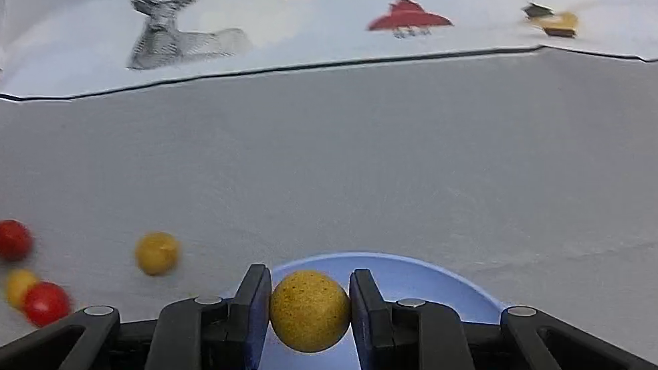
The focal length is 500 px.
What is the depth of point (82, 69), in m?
0.48
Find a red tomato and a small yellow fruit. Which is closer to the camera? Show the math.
Red tomato: at (46, 304), depth: about 27.2 cm
Small yellow fruit: at (157, 249), depth: about 30.3 cm
Depths: 27.2 < 30.3
Closer to the camera: red tomato
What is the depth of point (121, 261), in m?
0.32
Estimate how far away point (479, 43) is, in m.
0.43
